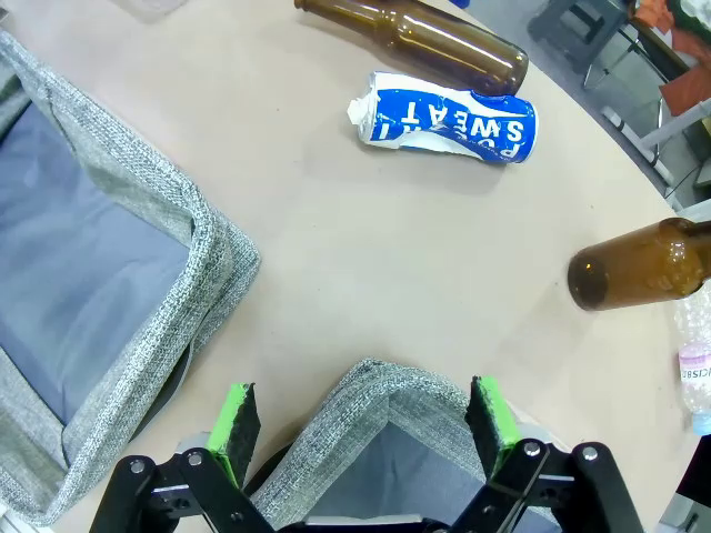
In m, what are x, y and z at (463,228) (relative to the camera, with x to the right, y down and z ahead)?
(0.081, -0.034, 0.291)

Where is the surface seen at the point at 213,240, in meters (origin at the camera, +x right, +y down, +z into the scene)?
(-0.058, -0.014, 0.157)

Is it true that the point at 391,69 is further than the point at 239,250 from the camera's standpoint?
Yes

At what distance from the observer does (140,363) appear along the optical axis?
150mm

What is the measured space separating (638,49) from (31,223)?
77.27 inches

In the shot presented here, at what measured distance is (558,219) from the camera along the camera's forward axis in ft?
1.004

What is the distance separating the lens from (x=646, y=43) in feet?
3.736

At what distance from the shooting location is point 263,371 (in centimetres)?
25.4

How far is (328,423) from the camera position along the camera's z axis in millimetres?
176

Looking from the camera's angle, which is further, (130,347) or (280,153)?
(280,153)

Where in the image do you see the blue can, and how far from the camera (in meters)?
(444, 116), 0.250 meters

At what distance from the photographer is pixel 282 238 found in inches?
10.60

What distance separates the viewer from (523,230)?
0.981ft

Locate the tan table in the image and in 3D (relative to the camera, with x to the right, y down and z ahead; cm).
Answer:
[368, 254], at (0.9, -1.3, 27.7)

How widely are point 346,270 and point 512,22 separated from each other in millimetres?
1705

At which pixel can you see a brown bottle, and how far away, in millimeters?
[417,40], 265 millimeters

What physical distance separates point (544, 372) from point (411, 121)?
0.213 m

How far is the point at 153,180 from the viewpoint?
158mm

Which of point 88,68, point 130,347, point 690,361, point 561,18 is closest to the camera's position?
point 130,347

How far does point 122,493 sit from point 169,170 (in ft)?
0.420
